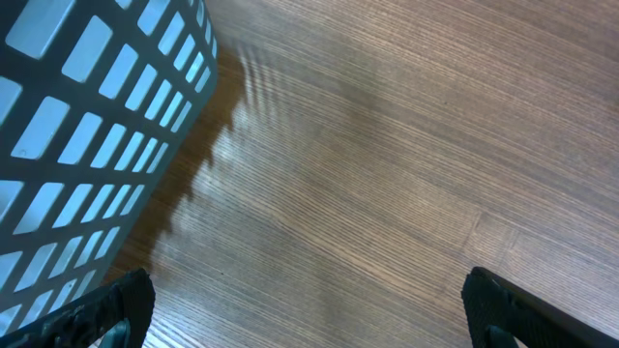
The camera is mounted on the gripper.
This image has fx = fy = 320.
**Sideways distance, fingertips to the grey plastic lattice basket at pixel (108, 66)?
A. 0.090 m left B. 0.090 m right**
A

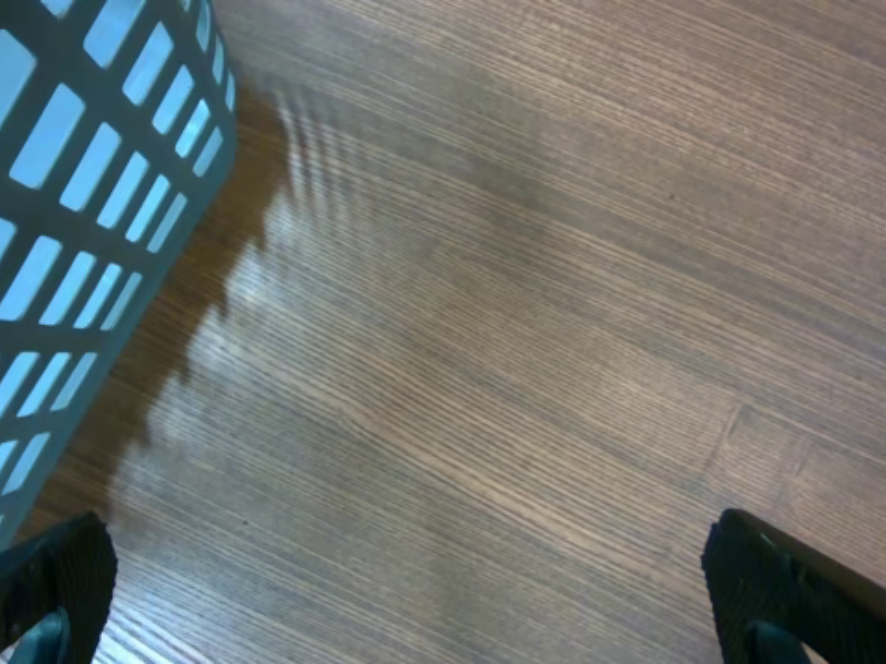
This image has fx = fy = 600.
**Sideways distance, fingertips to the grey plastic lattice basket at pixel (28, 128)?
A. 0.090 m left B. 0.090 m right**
A

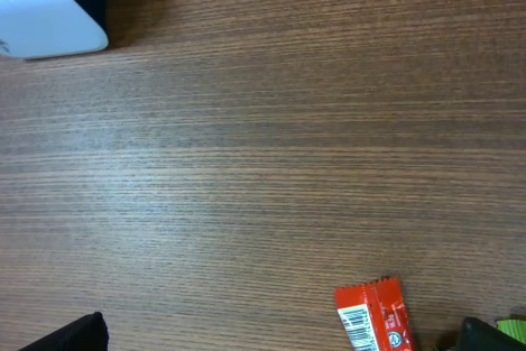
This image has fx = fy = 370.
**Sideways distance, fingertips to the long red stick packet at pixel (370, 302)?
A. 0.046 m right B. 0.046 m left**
A

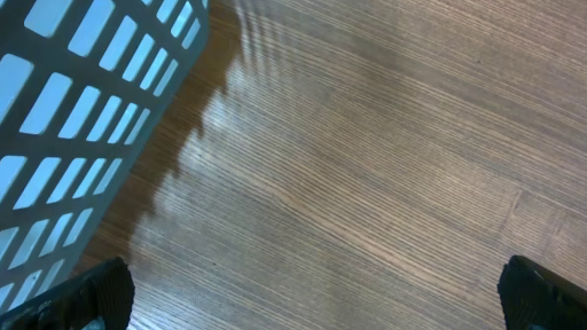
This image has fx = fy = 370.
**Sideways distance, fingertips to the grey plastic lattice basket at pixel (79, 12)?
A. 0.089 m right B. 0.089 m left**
B

